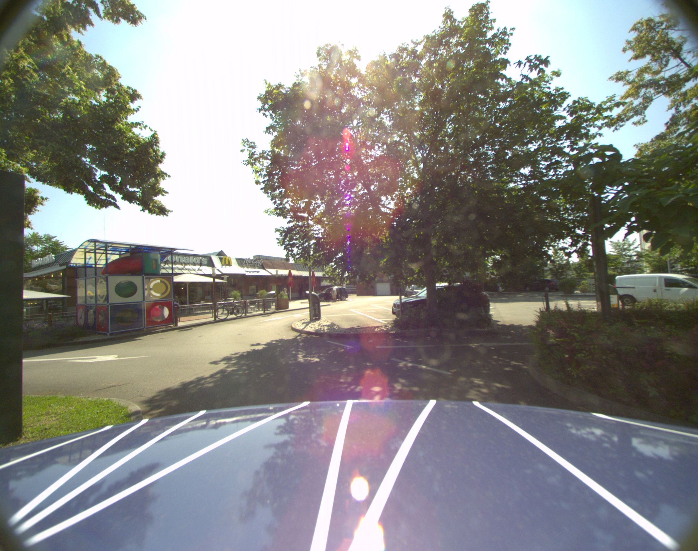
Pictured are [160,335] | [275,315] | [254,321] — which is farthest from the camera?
[275,315]

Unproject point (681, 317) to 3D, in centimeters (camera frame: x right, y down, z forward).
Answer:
(678, 79, 501)

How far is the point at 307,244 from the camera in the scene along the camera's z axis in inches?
394

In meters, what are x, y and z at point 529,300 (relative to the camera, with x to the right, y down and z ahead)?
(16.20, 2.01, 22.13)

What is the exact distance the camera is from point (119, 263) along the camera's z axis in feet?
35.5

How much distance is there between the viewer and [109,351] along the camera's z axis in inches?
329

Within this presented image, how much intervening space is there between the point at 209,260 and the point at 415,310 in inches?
890

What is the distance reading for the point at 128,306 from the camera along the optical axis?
10601 millimetres

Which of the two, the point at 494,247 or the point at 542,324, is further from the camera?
the point at 494,247

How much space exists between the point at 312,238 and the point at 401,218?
3.71m

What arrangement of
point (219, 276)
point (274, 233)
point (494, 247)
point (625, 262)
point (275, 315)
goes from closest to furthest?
point (494, 247)
point (274, 233)
point (275, 315)
point (219, 276)
point (625, 262)

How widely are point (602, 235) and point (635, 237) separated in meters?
0.79

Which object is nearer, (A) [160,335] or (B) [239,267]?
(A) [160,335]

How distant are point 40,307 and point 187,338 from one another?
18808 mm

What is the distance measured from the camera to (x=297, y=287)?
36033mm

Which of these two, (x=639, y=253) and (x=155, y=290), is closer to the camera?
(x=155, y=290)

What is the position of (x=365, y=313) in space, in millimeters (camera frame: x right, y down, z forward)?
(1023, 2319, 16389)

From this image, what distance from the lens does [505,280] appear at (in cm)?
3562

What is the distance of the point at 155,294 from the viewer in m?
11.5

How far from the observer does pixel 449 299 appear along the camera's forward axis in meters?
9.70

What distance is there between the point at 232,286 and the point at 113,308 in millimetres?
16947

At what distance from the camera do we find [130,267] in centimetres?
1102

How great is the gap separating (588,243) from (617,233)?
414 centimetres
